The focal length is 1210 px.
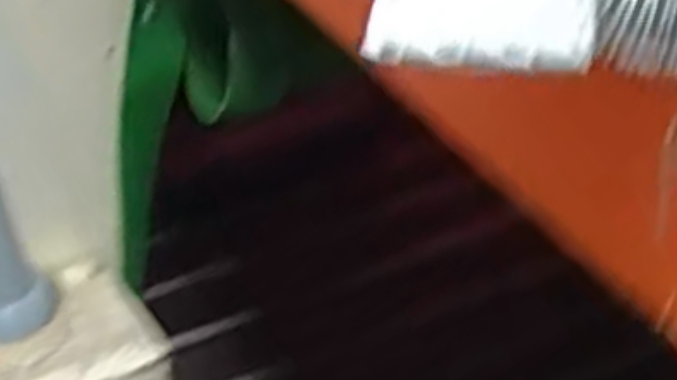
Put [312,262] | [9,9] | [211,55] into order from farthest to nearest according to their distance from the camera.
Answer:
[312,262], [211,55], [9,9]

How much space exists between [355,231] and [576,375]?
25.3 cm

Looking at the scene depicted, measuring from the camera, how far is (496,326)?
1.069 meters

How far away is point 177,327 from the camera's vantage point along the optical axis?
40.06 inches

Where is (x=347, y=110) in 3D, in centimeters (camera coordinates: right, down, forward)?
(0.8, -7.6, 116.9)

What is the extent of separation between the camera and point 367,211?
1165mm

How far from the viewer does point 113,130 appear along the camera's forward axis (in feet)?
2.704

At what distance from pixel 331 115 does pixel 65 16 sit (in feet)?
1.466

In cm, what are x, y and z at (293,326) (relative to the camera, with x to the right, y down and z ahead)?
(-3.9, 11.9, 105.8)

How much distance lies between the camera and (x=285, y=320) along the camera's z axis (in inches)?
41.83

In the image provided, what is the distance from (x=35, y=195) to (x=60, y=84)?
3.53 inches

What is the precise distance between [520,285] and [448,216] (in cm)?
11.0

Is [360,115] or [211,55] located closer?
[211,55]

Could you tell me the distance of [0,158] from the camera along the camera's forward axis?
2.625ft

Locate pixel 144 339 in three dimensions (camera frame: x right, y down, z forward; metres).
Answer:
(-0.128, 0.099, 0.800)

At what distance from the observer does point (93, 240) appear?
2.844 feet

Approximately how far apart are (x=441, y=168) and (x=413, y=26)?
0.762 m

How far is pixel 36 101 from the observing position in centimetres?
78.3

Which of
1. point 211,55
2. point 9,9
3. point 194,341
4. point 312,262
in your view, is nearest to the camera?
point 9,9

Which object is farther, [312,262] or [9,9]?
[312,262]

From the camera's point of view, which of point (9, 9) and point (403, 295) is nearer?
point (9, 9)

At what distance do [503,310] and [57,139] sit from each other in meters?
0.451

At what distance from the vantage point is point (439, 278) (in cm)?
111.2
